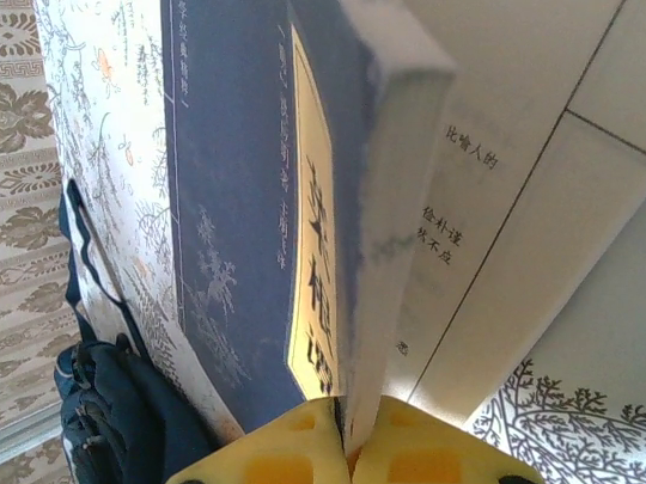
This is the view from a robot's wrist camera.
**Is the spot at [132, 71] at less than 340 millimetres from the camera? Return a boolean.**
True

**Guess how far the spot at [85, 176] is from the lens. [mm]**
320

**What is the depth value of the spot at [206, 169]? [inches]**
6.4

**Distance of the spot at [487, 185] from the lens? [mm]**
79

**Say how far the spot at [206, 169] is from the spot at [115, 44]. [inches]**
3.1

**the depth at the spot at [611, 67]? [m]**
0.059

